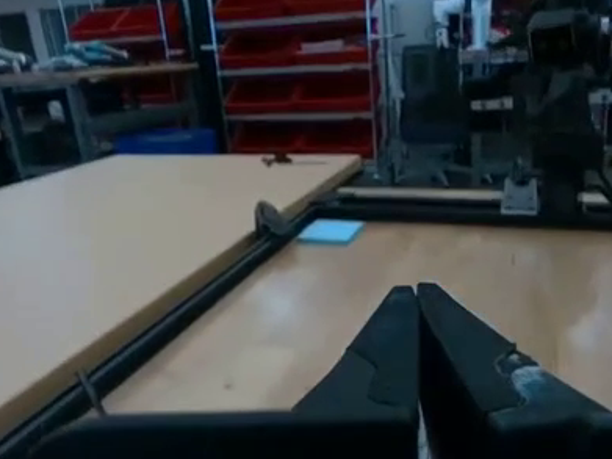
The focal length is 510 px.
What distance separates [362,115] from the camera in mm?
3388

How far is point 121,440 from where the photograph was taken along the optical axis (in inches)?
1.47

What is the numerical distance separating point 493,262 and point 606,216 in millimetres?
192

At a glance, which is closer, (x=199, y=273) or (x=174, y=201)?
(x=199, y=273)

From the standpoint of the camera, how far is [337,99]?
135.85 inches

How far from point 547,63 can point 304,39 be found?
3.252m

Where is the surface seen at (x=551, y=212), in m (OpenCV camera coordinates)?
(0.336, -0.023, 0.656)

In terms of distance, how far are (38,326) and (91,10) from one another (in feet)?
16.248

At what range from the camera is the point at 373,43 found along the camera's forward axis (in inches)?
132.11

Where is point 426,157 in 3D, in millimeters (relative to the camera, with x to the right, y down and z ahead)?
(877, -521, 3582)

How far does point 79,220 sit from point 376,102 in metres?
2.816

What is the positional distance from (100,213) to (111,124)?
2982 mm

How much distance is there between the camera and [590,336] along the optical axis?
41.5 cm

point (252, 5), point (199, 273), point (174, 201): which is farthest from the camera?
point (252, 5)

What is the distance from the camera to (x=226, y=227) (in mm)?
784

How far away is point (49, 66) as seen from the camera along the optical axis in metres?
3.657

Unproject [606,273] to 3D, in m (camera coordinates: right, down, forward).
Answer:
(0.331, 0.049, 0.521)

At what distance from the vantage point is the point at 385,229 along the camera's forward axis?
0.718 m

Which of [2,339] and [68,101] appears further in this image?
[68,101]

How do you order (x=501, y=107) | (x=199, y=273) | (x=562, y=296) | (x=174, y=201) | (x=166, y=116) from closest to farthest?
(x=562, y=296) → (x=501, y=107) → (x=199, y=273) → (x=174, y=201) → (x=166, y=116)

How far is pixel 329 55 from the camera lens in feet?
11.234

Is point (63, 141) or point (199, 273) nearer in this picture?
point (199, 273)

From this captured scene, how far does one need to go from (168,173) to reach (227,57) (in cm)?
265.2
